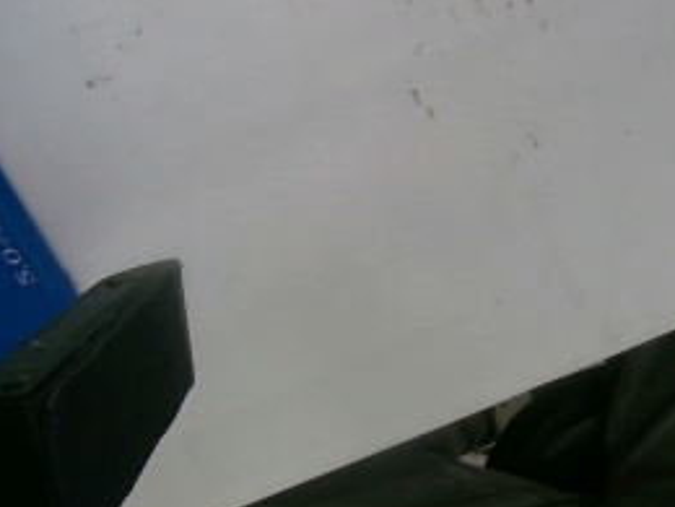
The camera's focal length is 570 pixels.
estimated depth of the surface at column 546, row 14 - 24.6 cm
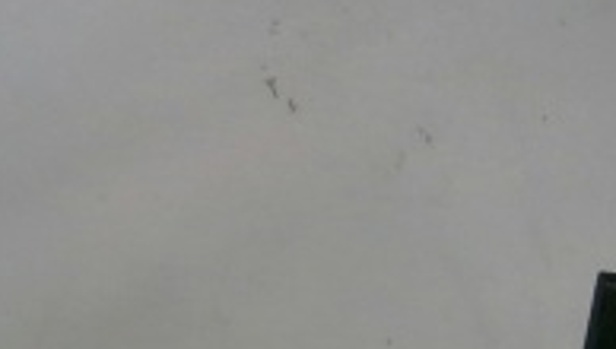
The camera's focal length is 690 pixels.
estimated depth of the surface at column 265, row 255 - 26.0 cm
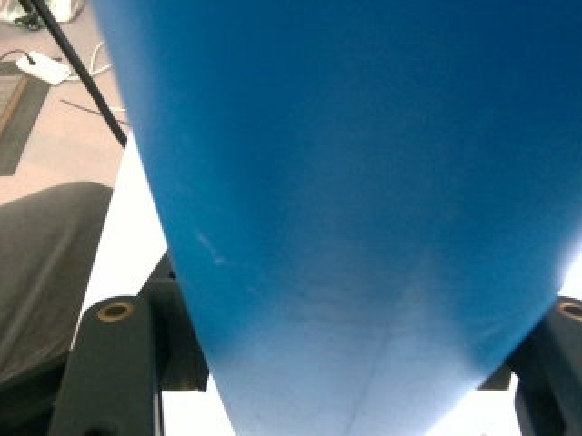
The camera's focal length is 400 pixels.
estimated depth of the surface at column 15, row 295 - 37.1 cm
